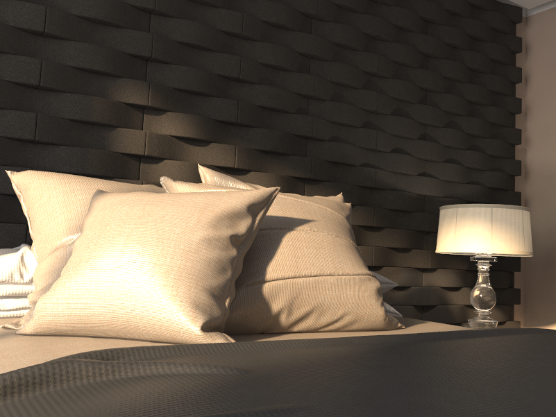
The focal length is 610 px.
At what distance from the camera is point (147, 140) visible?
2.46 metres

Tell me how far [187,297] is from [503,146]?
2875 mm

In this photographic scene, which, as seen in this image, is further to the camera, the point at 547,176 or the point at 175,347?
the point at 547,176

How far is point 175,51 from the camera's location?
2.56 m

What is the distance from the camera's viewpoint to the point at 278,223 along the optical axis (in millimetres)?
1652

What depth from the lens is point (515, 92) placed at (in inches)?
150

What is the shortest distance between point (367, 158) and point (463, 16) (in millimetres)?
1171

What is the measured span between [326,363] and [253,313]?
1.62ft

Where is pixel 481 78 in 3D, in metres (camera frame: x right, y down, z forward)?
(1.23, -0.79, 3.61)

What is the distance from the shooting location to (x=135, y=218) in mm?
1436

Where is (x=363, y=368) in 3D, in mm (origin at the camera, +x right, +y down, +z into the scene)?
(140, 262, 997)

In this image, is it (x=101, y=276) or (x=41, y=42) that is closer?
(x=101, y=276)

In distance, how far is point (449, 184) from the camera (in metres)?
3.42

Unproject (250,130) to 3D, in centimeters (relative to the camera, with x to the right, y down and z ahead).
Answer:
(-12, -35, 274)

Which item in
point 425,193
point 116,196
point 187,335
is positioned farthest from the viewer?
point 425,193

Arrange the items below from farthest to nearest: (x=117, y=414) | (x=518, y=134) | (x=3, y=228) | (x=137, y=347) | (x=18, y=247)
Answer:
1. (x=518, y=134)
2. (x=3, y=228)
3. (x=18, y=247)
4. (x=137, y=347)
5. (x=117, y=414)

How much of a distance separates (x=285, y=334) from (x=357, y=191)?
1.58 m

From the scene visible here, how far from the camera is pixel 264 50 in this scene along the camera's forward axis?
2.78 meters

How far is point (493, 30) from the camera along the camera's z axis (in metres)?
3.69

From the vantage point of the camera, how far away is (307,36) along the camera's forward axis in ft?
9.53

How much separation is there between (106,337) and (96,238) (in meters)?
0.22

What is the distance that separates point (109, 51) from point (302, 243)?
126cm

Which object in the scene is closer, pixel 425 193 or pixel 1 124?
pixel 1 124
